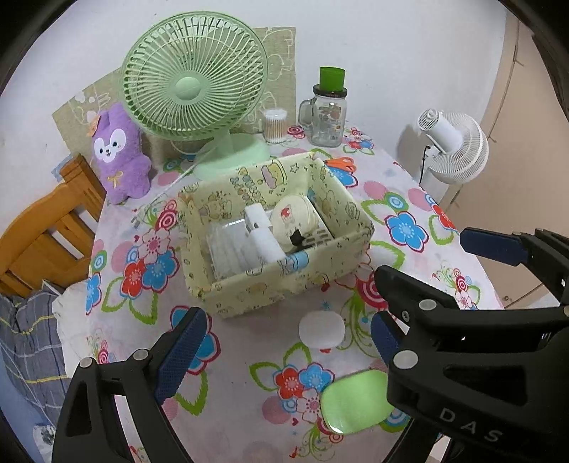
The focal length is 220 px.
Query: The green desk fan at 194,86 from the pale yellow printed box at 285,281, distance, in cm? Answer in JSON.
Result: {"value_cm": 26.5}
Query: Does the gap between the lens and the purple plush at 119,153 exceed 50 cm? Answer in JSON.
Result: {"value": false}
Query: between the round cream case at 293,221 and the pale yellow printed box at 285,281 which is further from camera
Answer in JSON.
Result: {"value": "round cream case"}
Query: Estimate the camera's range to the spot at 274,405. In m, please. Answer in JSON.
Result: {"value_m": 0.207}
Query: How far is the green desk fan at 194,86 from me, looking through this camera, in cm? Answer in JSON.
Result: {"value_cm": 20.0}
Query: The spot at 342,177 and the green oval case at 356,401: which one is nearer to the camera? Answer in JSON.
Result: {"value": "green oval case at 356,401"}
